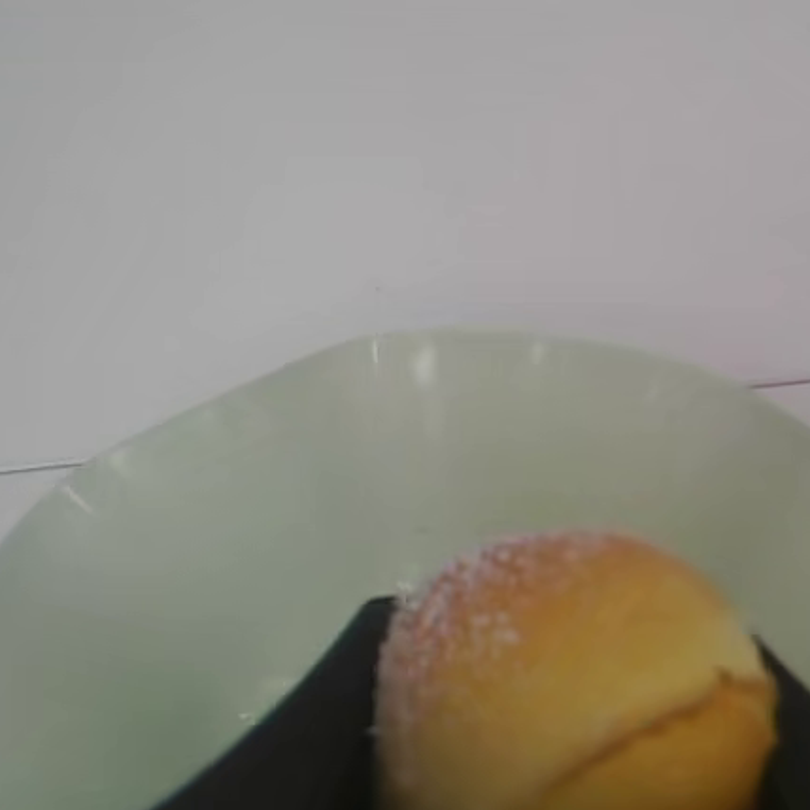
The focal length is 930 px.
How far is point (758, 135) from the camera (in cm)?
34.6
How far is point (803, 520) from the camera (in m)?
0.201
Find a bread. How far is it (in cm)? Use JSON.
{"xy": [499, 797], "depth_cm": 7.9}
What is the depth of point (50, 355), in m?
0.266
